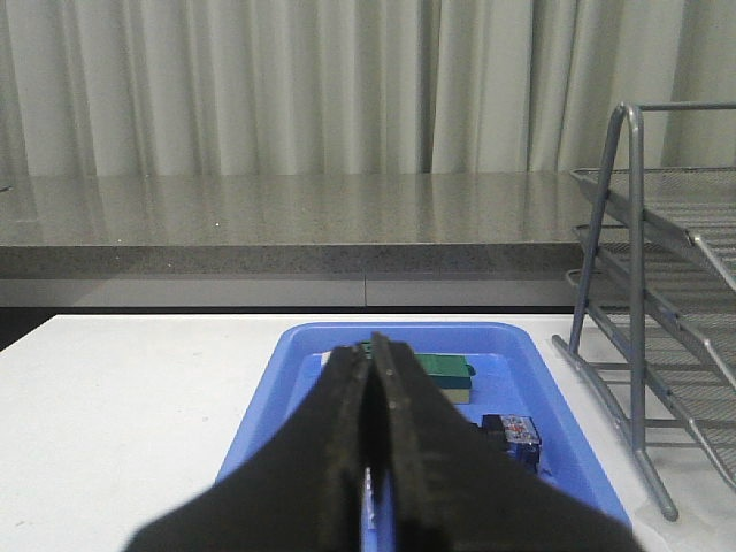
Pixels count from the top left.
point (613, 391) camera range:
541 mm
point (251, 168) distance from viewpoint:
1272 mm
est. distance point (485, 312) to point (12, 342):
625 mm
